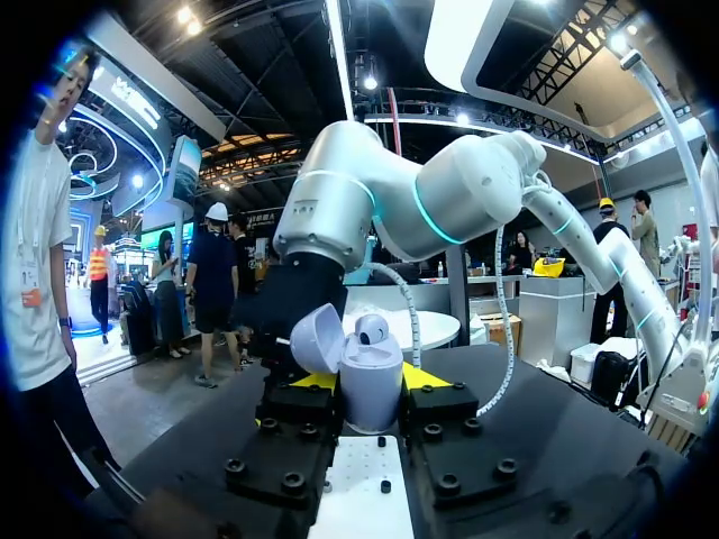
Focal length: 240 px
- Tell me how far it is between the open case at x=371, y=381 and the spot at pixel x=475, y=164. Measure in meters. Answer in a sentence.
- The segment joining the open case at x=371, y=381 and the spot at pixel x=475, y=164 has a length of 0.19 meters.
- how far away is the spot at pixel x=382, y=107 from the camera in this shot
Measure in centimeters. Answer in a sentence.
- The spot at pixel x=382, y=107 has a depth from the camera of 277 centimeters.
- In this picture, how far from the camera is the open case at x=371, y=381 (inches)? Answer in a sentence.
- Seen from the camera, the open case at x=371, y=381 lies at a depth of 3 inches.
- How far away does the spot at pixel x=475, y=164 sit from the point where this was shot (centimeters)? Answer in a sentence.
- From where the picture was taken, the spot at pixel x=475, y=164 is about 17 centimeters away.
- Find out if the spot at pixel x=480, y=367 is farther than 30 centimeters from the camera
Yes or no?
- Yes
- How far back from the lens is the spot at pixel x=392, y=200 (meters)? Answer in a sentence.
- The distance from the camera to the spot at pixel x=392, y=200 is 0.24 meters.
